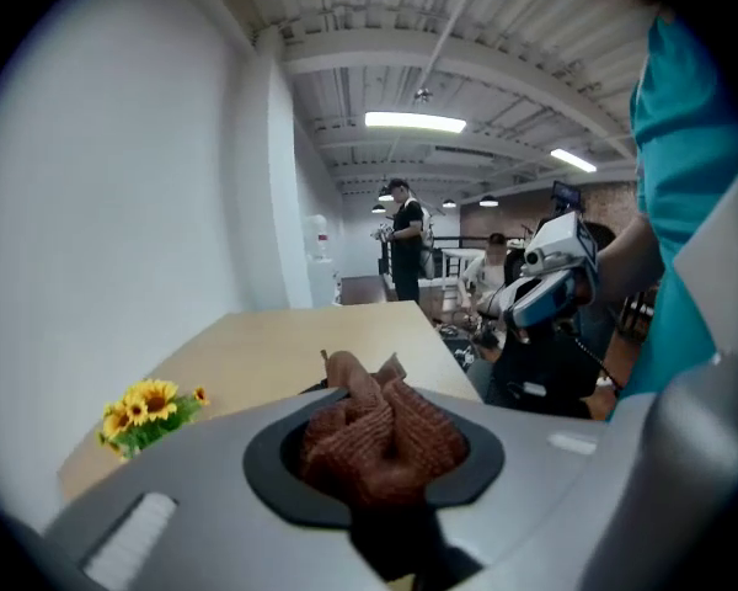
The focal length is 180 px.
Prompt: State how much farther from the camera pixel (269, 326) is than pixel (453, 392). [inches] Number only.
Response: 13.0

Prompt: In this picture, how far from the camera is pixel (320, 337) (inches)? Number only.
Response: 23.4

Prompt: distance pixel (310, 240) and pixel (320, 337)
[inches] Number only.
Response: 52.8

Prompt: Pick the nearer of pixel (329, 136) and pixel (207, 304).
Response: pixel (207, 304)

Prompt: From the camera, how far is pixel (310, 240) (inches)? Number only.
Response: 66.5

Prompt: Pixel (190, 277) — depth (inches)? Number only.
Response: 24.5

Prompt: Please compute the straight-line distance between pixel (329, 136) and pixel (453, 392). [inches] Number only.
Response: 136.7

